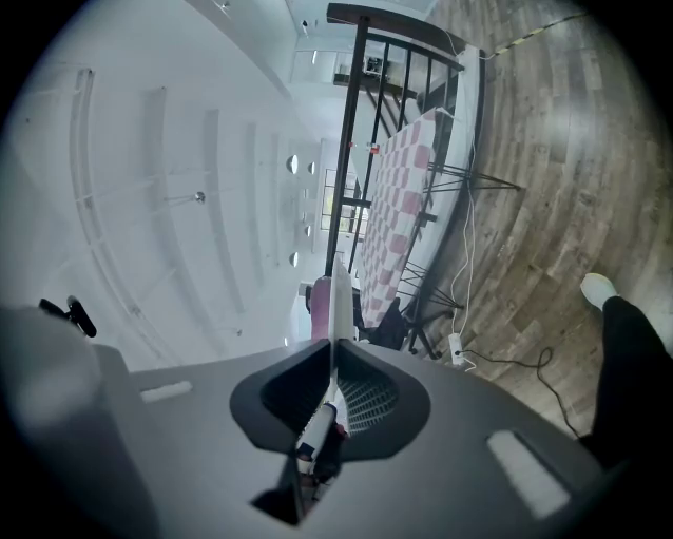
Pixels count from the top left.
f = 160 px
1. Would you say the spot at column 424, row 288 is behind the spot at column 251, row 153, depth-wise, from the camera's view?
nope
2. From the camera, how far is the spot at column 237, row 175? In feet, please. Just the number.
11.1
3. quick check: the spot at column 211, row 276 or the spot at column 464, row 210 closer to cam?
spot at column 464, row 210
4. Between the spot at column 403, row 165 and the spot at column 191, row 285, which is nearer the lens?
spot at column 403, row 165
